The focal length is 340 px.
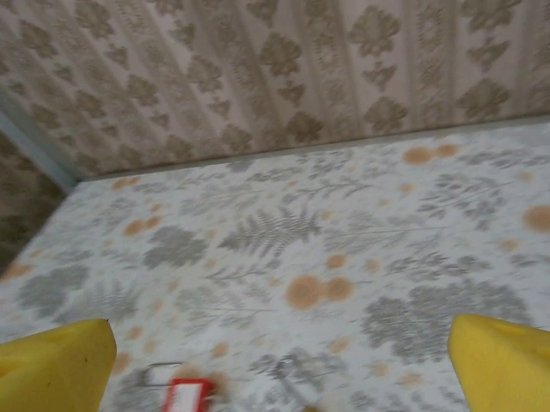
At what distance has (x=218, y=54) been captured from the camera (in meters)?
0.54

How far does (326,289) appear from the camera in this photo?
0.40 metres

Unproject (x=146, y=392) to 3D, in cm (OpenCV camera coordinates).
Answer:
(-15.3, 21.8, 38.8)

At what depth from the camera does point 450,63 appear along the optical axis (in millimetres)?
472

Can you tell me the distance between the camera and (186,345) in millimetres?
412

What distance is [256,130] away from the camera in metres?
0.64

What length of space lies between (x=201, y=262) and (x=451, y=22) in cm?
47.6

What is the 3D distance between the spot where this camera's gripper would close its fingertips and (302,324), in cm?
30.5

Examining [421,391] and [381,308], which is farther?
[381,308]

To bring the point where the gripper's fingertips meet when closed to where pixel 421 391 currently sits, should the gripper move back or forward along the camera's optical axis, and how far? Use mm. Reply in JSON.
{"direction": "forward", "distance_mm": 206}

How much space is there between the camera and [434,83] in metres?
0.50

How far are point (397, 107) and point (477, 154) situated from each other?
14.4cm

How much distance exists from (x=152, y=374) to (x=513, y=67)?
62.1cm

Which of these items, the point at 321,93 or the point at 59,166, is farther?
the point at 59,166

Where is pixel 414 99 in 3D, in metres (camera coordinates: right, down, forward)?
(0.215, -0.166, 0.523)

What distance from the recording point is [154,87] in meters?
0.62

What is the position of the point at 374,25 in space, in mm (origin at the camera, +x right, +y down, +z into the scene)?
(133, -249, 458)

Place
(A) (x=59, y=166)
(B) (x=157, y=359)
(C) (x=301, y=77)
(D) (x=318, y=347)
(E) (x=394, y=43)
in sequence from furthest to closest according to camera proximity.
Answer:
(A) (x=59, y=166) > (C) (x=301, y=77) > (E) (x=394, y=43) > (B) (x=157, y=359) > (D) (x=318, y=347)

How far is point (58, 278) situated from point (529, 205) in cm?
72.3

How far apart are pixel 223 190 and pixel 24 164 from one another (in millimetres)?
534

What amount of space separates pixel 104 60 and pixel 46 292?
16.61 inches

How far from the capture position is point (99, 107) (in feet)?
2.25

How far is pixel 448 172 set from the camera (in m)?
0.46

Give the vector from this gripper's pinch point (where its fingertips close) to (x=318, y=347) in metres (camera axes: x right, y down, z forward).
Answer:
(0.043, 0.116, 0.265)

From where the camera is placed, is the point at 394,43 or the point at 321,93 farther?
the point at 321,93

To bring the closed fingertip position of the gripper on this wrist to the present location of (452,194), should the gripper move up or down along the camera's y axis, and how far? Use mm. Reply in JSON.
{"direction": "up", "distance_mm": 50}

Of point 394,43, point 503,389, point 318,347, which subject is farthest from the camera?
point 394,43
